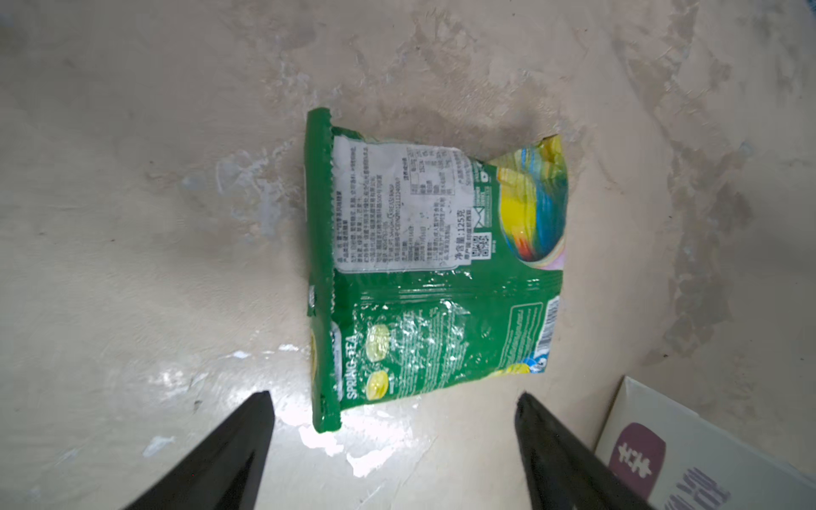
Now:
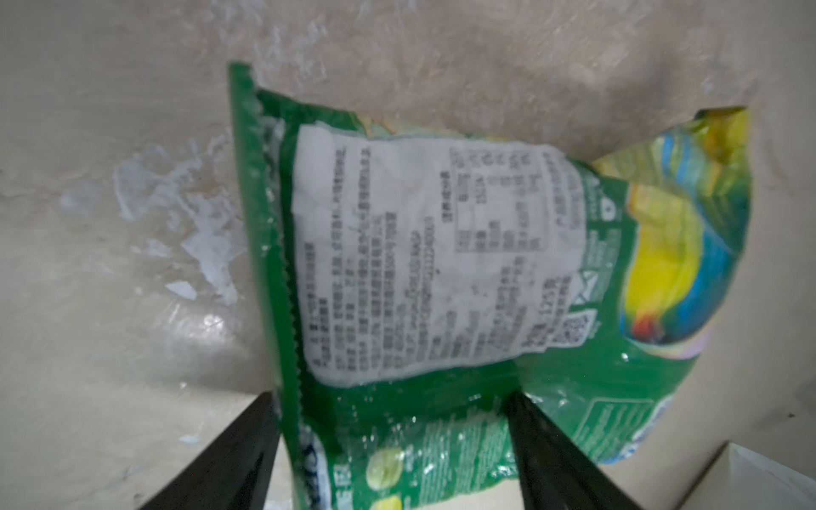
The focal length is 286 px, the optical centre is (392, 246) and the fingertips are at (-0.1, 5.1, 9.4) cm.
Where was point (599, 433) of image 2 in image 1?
[518, 334]
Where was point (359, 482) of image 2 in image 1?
[361, 353]
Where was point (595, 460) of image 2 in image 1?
[519, 358]
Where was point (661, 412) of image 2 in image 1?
[551, 313]
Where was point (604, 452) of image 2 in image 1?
[524, 350]
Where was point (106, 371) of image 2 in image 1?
[191, 297]
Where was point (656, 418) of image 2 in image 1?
[549, 318]
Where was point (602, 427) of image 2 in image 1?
[520, 329]
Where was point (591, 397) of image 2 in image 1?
[509, 304]
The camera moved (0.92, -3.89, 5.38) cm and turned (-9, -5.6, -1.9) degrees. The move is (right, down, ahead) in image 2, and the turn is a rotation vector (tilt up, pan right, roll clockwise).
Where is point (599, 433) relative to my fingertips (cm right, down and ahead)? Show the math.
Match in image 1: (518, 334)
Lens distortion: small
Without the rotation = (518, 334) rotated by (9, 5.6, 1.9) degrees = (545, 294)
Parallax in y = 294 - 433 = -139 px
Pixels from centre = 294 - 246 = 48 px
Depth = (focal length * move down - pixels from centre * move ahead) / parallax = (286 * (-3.89) - 48 * 5.38) / (-139) = (-1112.54 - 258.24) / (-139) = -1370.78 / (-139) = 9.9 cm
Right of the camera ~ 7.2 cm
Down from the camera ~ 6.1 cm
Offset = (right, down, depth) - fingertips = (7.2, 6.1, 9.9) - (-0.1, 5.1, 9.4) = (7.3, 1.0, 0.5) cm
Is that point where the fingertips would close? no
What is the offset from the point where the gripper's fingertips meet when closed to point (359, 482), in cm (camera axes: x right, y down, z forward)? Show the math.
Match in image 1: (361, 353)
Lens distortion: small
Without the rotation = (361, 353) rotated by (9, 5.6, 1.9) degrees = (387, 303)
Parallax in y = 303 - 482 = -179 px
Pixels from centre = 303 - 246 = 57 px
Depth = (focal length * move down - pixels from centre * move ahead) / parallax = (286 * (-3.89) - 57 * 5.38) / (-179) = (-1112.54 - 306.66) / (-179) = -1419.2 / (-179) = 7.9 cm
Right of the camera ~ -0.9 cm
Down from the camera ~ 6.2 cm
Offset = (right, down, depth) - fingertips = (-0.9, 6.2, 7.9) - (-0.1, 5.1, 9.4) = (-0.8, 1.1, -1.5) cm
Is that point where the fingertips would close? yes
